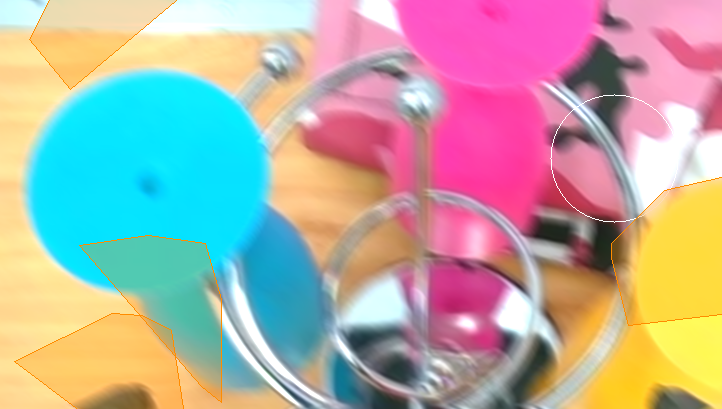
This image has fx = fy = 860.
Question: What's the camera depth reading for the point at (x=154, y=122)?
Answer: 28.5 centimeters

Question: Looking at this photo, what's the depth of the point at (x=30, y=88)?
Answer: 60.5 centimeters

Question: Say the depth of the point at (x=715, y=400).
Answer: 26.7 centimeters

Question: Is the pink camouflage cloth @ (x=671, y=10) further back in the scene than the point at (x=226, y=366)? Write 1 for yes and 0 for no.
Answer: 1

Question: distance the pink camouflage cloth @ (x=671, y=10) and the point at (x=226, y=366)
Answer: 32.6 centimeters

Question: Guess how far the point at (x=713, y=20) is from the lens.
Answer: 49.0 centimeters

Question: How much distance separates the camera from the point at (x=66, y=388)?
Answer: 51.9 centimeters

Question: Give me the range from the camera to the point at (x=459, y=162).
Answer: 37.6 centimeters

